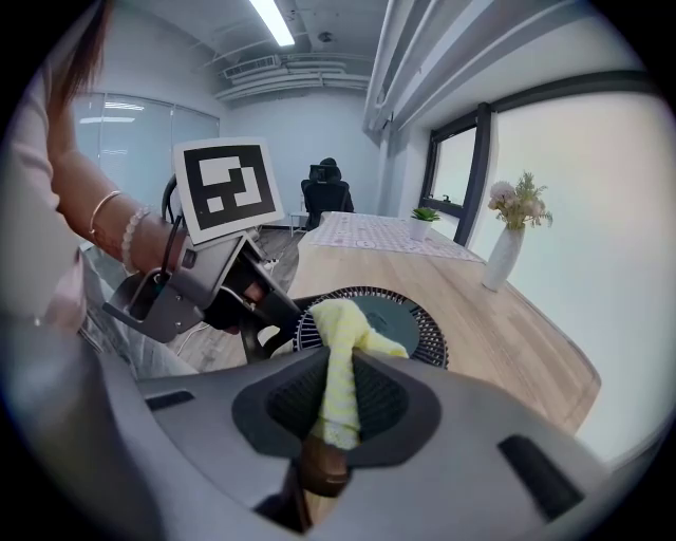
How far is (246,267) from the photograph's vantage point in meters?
0.12

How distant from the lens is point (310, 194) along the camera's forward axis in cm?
167.5

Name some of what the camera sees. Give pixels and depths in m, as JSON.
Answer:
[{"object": "fan", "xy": [407, 318], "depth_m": 0.146}, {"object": "cloth", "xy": [340, 360], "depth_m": 0.097}]

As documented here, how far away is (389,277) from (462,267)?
0.31m

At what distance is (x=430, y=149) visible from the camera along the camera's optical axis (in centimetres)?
154.6

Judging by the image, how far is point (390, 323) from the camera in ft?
0.45

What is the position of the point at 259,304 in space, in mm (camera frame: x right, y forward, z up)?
(-72, 129, -29)

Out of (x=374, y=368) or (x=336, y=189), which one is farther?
(x=336, y=189)

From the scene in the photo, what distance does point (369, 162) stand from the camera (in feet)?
8.32

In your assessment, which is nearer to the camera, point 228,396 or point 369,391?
point 228,396

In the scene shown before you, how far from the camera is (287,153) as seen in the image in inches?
99.78

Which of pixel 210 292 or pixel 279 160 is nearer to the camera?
pixel 210 292

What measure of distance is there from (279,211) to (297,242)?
2.74m

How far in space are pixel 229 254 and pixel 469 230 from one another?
4.871 ft

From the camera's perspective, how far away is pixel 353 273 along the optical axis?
399 mm

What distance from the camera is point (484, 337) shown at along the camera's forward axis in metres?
0.22

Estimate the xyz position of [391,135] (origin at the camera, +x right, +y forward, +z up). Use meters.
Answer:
(0.793, 2.063, 2.185)

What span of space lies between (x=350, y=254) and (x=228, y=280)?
1.349ft
